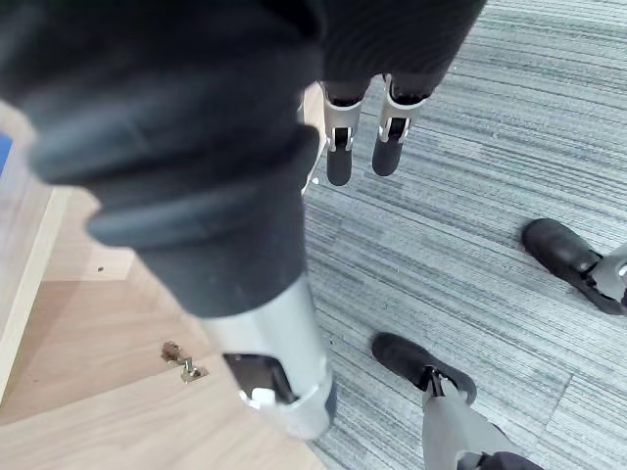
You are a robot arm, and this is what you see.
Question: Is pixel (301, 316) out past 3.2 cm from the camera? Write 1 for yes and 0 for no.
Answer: 1

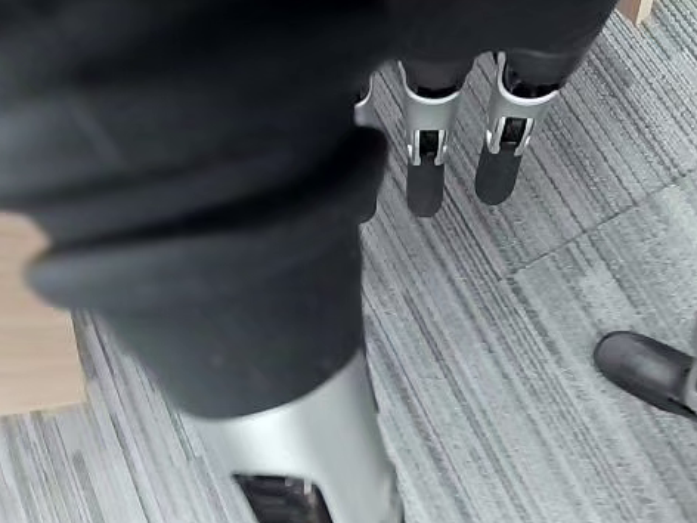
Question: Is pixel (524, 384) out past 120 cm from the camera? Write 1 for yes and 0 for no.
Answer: 0

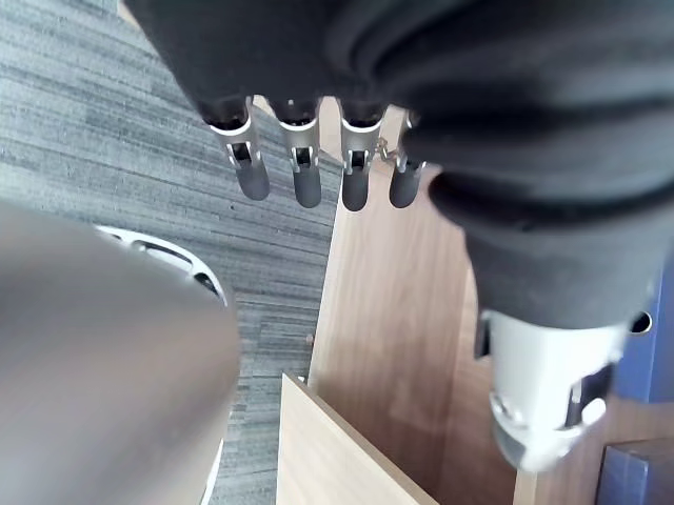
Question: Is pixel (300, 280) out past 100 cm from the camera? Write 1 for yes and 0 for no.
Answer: 0

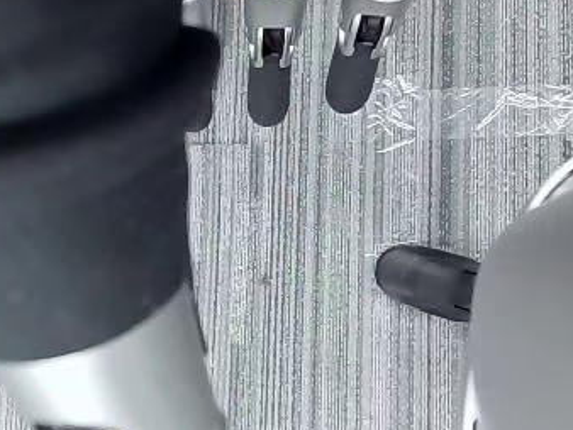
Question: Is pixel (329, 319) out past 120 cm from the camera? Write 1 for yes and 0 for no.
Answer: 0

